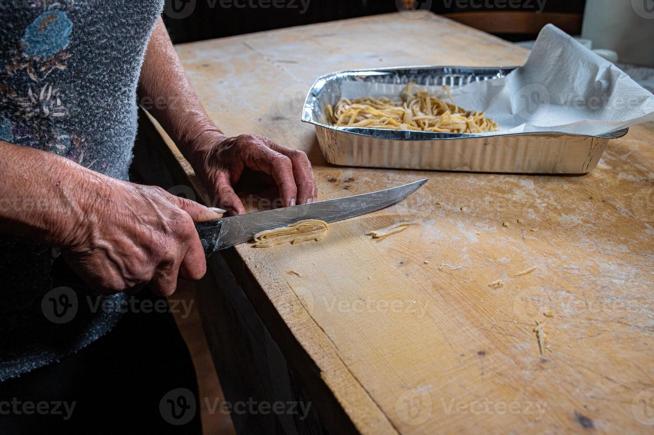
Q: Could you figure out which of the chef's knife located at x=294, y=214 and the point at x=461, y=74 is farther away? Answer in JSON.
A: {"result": "point at x=461, y=74"}
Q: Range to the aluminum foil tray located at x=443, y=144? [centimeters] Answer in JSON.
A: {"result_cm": 65.9}
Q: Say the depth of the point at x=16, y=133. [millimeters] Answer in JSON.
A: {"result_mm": 536}
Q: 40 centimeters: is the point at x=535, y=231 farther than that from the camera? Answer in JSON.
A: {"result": true}
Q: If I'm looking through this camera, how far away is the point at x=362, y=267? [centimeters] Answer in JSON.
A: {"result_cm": 55.6}
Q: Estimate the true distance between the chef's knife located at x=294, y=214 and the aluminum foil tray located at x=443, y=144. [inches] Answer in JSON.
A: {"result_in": 6.8}
